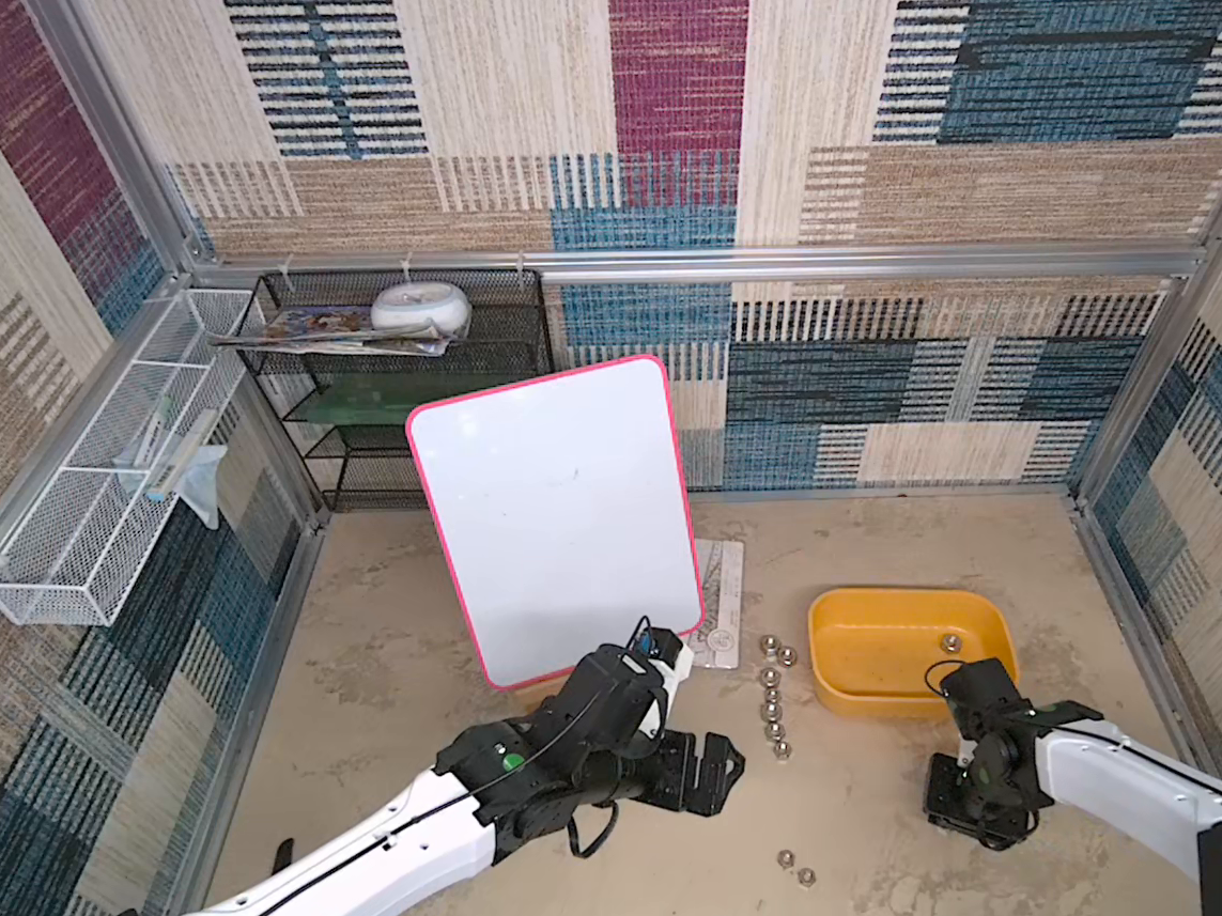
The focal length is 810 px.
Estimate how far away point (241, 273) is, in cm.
93.7
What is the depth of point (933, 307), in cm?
103.8
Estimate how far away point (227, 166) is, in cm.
87.1
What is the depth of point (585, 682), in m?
0.581
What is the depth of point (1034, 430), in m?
1.187
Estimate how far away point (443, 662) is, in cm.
104.5
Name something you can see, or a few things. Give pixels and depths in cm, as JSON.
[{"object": "white round device", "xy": [397, 310], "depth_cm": 90.6}, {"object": "black wire shelf rack", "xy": [346, 419], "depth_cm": 93.9}, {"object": "magazine on shelf", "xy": [326, 330], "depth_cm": 93.2}]
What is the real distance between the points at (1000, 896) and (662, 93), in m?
0.904
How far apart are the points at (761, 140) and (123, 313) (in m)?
0.701
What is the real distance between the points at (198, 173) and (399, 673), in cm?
60.7
